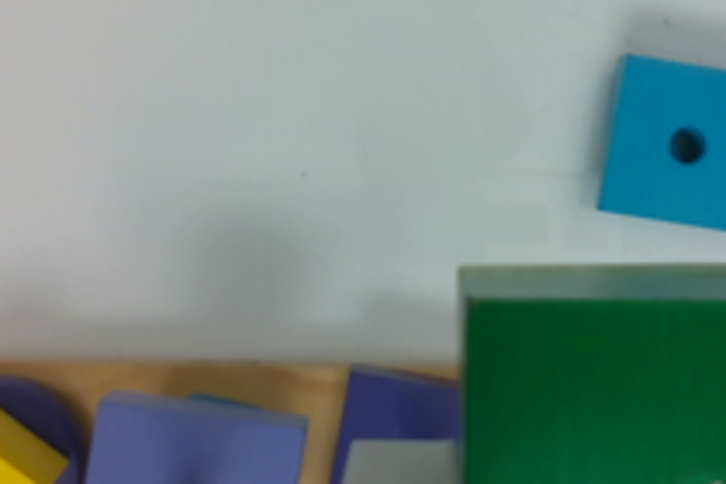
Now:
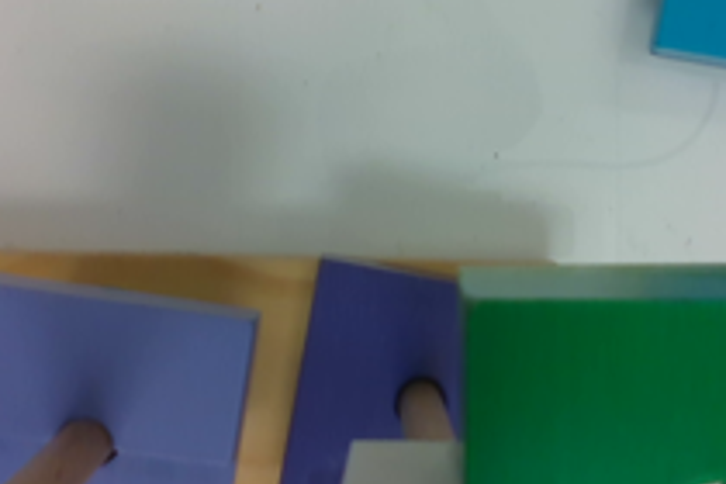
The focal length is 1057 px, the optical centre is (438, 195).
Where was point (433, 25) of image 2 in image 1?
[434, 188]
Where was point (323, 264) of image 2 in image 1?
[352, 371]
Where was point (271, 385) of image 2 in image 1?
[312, 462]
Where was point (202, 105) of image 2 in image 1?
[261, 249]
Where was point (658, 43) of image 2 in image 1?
[601, 205]
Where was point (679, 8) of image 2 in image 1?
[616, 181]
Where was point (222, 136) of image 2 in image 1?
[276, 272]
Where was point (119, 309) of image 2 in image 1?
[211, 420]
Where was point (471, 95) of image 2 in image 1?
[463, 239]
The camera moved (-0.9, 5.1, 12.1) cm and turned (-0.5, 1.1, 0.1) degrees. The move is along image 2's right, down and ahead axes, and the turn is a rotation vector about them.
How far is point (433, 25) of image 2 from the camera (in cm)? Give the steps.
Match in image 1: (434, 188)
Lens distortion: small
Corrected for the turn = (434, 188) rotated by (0.5, -1.1, -0.1) degrees = (414, 179)
Disparity in y = 179 − 25 = 154 px
Pixels from centre = 179 − 195 = -16 px
Depth = (focal length × move down − pixels from centre × move ahead) ÷ disparity = (1057 × 5.1 − (-16) × 12.1) ÷ 154 = (5390.7 − (-193.6)) ÷ 154 = 5584.3 ÷ 154 = 36.3 cm
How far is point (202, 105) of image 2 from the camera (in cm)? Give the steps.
Match in image 1: (261, 249)
Lens distortion: small
Corrected for the turn = (261, 249) rotated by (0.5, -1.1, -0.1) degrees = (240, 240)
Disparity in y = 240 − 105 = 135 px
Pixels from centre = 240 − 195 = 45 px
Depth = (focal length × move down − pixels from centre × move ahead) ÷ disparity = (1057 × 5.1 − 45 × 12.1) ÷ 135 = (5390.7 − 544.5) ÷ 135 = 4846.2 ÷ 135 = 35.9 cm
